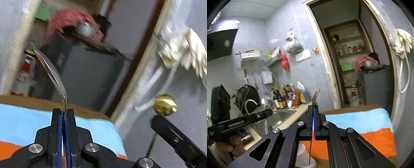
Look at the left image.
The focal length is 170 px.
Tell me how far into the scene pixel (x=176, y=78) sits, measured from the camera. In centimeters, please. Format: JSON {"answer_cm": 94.8}
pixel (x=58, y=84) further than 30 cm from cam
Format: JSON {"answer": false}
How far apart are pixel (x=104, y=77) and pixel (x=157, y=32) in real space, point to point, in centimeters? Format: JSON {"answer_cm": 58.9}
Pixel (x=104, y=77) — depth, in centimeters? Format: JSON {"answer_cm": 138.9}
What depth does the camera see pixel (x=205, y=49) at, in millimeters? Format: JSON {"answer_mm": 806}
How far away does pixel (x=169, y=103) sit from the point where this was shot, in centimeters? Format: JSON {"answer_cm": 19.5}
